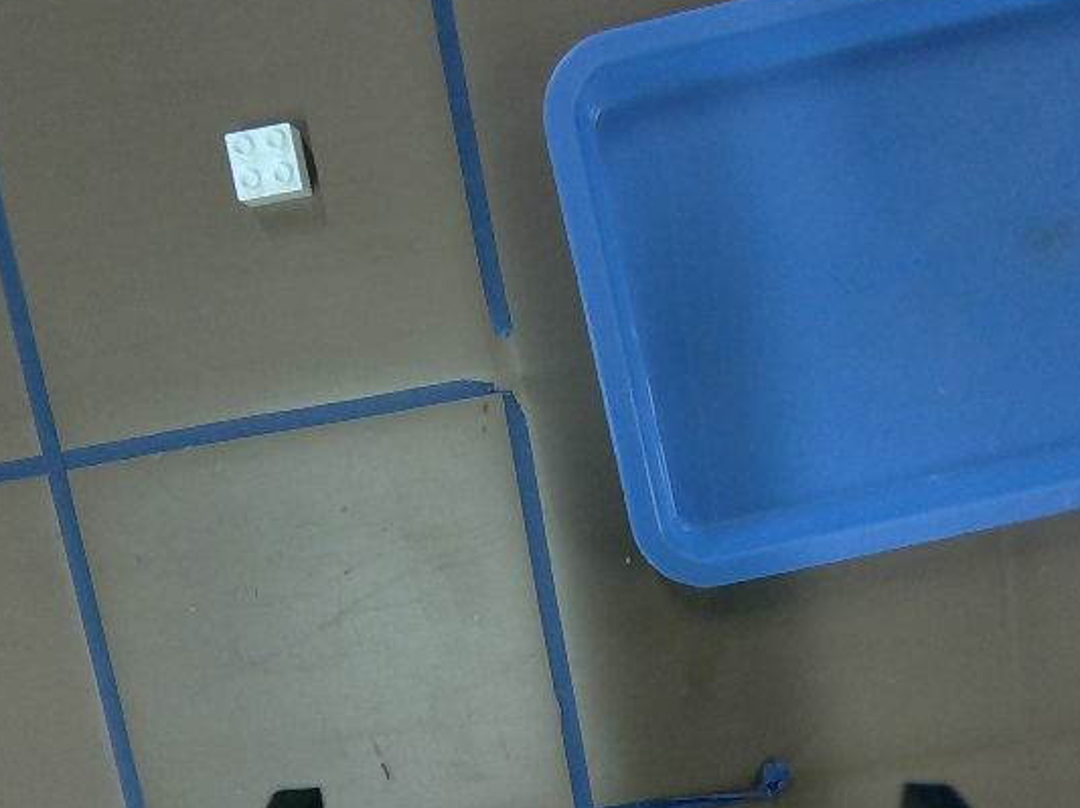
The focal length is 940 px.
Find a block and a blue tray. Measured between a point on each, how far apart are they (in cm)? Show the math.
Block: at (266, 156), depth ≈ 44.9 cm
Blue tray: at (874, 207), depth ≈ 46.5 cm
Offset in the image plane ≈ 29.7 cm
Depth offset = 46.5 - 44.9 = 1.6 cm
Straight-line distance = √(offset in the image plane² + depth offset²) = √(29.7² + 1.6²) = 29.7 cm
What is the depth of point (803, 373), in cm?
47.6
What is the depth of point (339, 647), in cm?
49.8
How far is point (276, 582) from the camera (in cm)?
49.4
